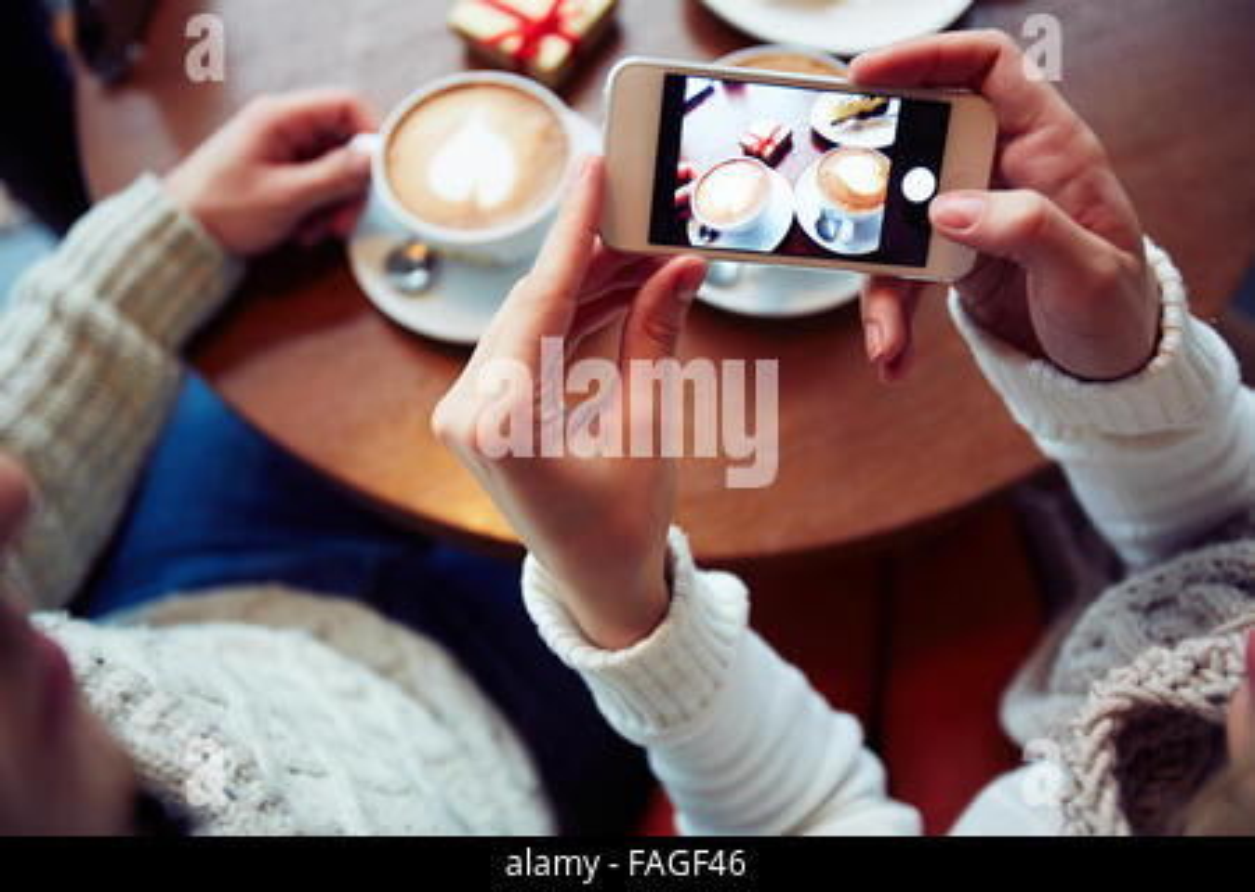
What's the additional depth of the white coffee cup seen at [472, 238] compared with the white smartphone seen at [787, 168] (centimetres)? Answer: 8.3 cm
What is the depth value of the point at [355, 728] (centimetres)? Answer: 58.8 cm
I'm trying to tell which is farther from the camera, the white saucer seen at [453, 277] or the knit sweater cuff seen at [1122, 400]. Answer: The white saucer
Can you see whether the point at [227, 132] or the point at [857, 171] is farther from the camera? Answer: The point at [227, 132]
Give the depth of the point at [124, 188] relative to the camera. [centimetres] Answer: 63.6 cm
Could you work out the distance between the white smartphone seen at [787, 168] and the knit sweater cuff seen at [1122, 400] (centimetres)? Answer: 16.1 cm
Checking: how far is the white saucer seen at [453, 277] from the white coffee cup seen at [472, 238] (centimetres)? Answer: 4.2 cm
